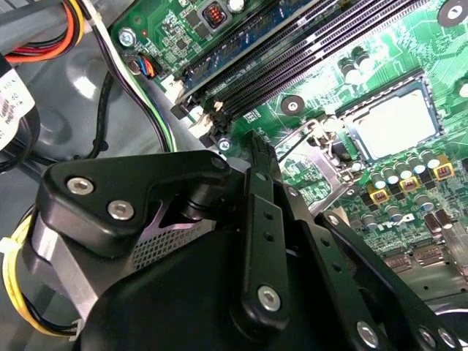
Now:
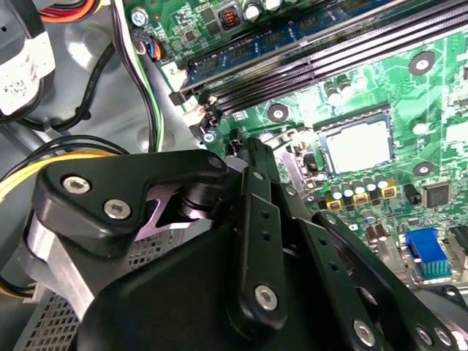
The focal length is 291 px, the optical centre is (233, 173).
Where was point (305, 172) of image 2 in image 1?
[337, 164]
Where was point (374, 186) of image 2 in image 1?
[423, 167]
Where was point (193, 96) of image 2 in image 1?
[198, 106]
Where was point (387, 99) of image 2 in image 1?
[419, 64]
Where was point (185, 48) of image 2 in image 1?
[179, 58]
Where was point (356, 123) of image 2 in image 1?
[385, 98]
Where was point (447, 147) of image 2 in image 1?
out of view
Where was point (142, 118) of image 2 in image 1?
[155, 139]
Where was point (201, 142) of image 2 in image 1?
[219, 152]
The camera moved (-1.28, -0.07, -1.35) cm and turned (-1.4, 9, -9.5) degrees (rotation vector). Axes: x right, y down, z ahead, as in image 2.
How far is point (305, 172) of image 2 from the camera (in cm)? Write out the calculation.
Same point in image 1: (337, 164)
Lens distortion: small
With the camera's turn undone = (337, 164) rotated by (1.4, -9, 9.5) degrees = (289, 170)
Shift in x = 289 - 305 = -16 px
Pixels from centre = 289 - 233 = 56 px
Depth = (focal length × move right - pixels from centre × move ahead) / shift = (291 × (-1.28) - 56 × (-1.35)) / (-16) = (-372.48 - (-75.6)) / (-16) = -296.88 / (-16) = 18.6 cm
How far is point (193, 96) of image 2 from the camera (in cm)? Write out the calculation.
Same point in image 1: (198, 106)
Lens distortion: small
With the camera's turn undone = (198, 106) rotated by (1.4, -9, 9.5) degrees = (163, 88)
Shift in x = 163 - 193 = -30 px
Pixels from centre = 163 - 233 = -70 px
Depth = (focal length × move right - pixels from centre × move ahead) / shift = (291 × (-1.28) - (-70) × (-1.35)) / (-30) = (-372.48 - 94.5) / (-30) = -466.98 / (-30) = 15.6 cm
